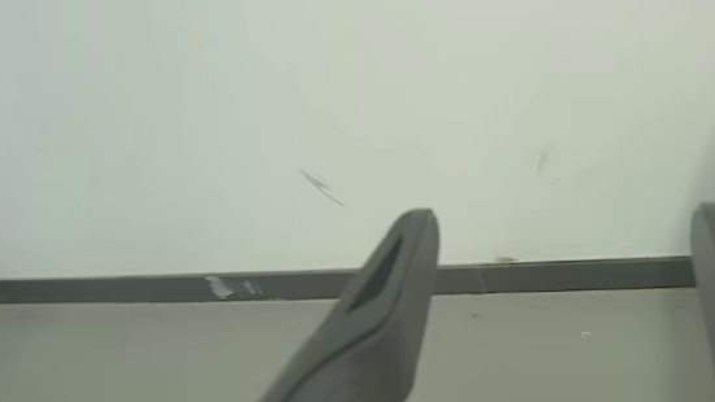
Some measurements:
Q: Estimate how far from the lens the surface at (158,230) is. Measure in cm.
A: 84.8cm
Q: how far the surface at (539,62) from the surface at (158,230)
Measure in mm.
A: 518mm
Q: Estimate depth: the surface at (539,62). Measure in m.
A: 0.532m
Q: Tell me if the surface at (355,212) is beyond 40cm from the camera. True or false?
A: true
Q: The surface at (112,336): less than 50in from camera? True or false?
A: true
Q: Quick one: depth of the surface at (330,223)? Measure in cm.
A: 74.3cm
